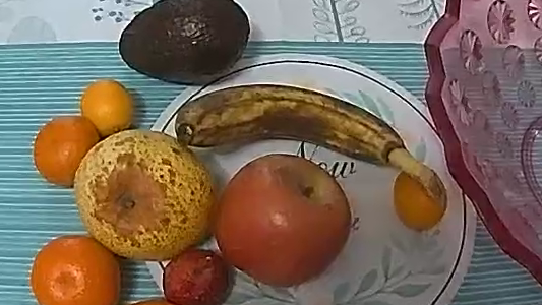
[request] Which of the apple at column 286, row 212 and the avocado at column 189, row 38 is at the greater distance from the camera?
[reply] avocado
[request] Would a ruler show the apple at column 286, row 212 as wider than 10cm?
[reply] No.
[request] Compute the depth of the white plate at column 393, row 277 in camera coordinates. (Unit: cm) Leave out the unit.
[reply] 33.9
[request] How far off is the banana at column 235, row 116 from whoever took this picture in cm? Leave out the unit.
[reply] 33.5
